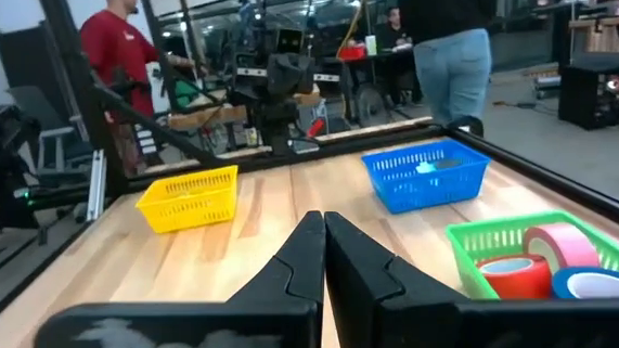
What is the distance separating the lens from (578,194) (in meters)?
0.452

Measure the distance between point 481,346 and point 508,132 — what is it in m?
3.910

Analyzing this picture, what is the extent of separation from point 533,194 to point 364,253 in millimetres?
506

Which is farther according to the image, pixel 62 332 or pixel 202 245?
pixel 202 245

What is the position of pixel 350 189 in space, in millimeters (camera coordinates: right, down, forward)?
(68, 25, 599)

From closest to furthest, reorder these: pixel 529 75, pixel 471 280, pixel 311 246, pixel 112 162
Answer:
pixel 311 246
pixel 471 280
pixel 112 162
pixel 529 75

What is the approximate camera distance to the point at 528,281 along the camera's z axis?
27.9 cm

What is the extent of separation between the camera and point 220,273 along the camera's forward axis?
0.427 meters

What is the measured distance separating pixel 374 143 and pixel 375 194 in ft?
0.789

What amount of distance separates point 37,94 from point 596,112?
15.878 ft

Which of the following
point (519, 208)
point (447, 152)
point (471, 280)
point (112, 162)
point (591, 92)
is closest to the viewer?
point (471, 280)

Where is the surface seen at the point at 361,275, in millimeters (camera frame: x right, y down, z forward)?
(10, 20, 70)

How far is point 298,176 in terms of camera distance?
2.287 feet

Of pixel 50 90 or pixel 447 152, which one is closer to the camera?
pixel 447 152

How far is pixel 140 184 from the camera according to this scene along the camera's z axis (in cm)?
75.8

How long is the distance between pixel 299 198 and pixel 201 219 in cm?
16.3

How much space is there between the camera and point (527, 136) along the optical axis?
129.96 inches

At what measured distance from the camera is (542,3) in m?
4.450

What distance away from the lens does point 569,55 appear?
150.22 inches

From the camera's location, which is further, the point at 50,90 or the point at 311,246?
the point at 50,90

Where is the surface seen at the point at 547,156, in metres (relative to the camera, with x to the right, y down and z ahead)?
(1.879, -0.138, 2.829)

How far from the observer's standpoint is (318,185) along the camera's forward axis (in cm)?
63.5

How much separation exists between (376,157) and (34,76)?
398.5 centimetres
